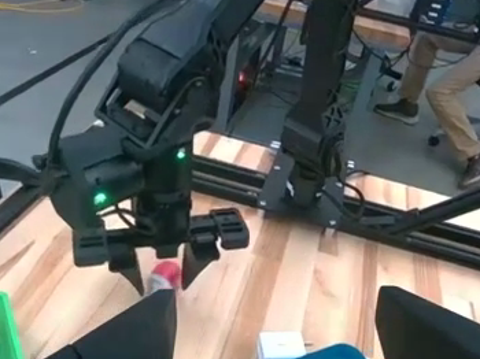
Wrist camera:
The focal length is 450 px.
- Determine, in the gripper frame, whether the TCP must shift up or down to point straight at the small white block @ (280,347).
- Down.
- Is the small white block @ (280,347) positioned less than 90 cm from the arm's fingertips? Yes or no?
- Yes.
